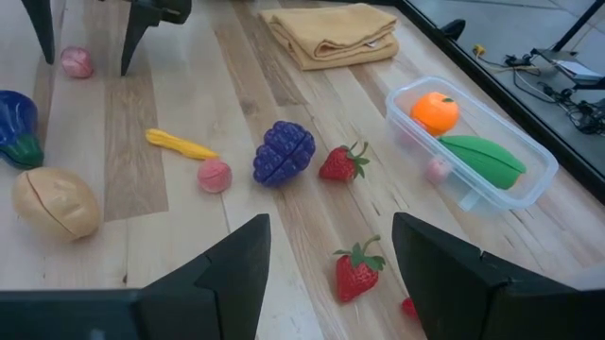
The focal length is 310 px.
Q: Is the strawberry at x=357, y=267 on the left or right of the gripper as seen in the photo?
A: right
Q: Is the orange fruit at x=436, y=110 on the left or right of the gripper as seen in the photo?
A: right
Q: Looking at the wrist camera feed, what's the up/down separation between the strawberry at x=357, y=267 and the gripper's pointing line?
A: down by 8.9 cm
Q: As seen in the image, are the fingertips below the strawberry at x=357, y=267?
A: no
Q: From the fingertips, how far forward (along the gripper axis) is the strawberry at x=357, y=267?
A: 9.1 cm
